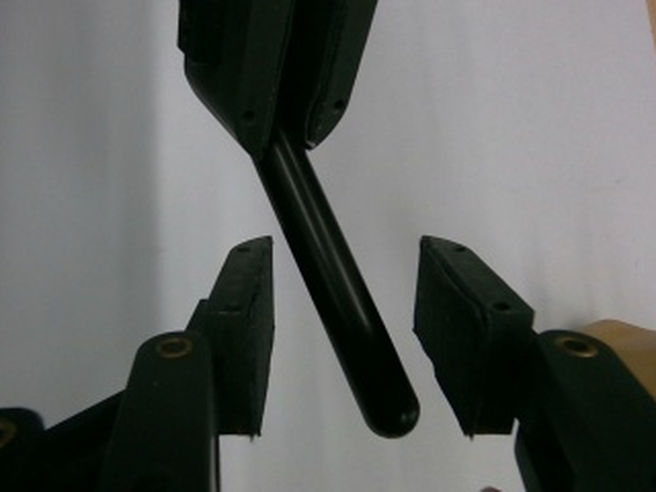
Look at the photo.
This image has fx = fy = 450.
Depth of point [91, 83] from the viewer? No need to be exact.
Depth: 167 mm.
Depth of point [480, 292] from the viewer? No need to be exact.
Depth: 77 mm.
Depth of point [234, 370] from the viewer? No need to be exact.
Depth: 72 mm.
Depth of point [613, 144] from the viewer? No need to be exact.
Depth: 350 mm.
